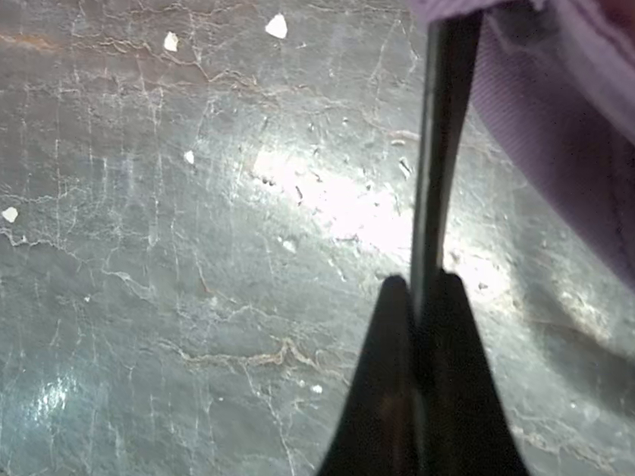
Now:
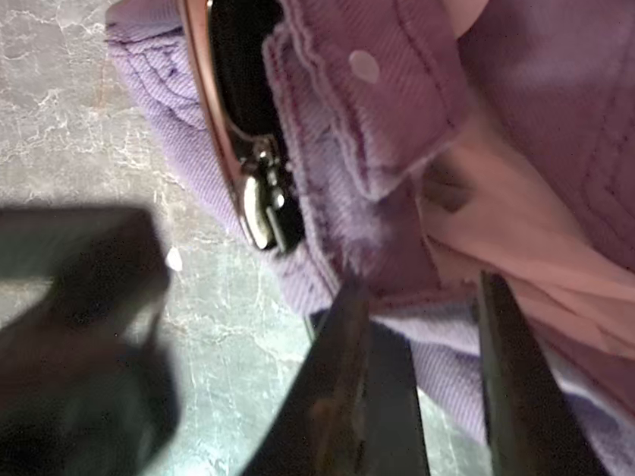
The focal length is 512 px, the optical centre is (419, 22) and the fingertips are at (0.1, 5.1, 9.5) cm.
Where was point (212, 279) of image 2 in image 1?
[321, 50]
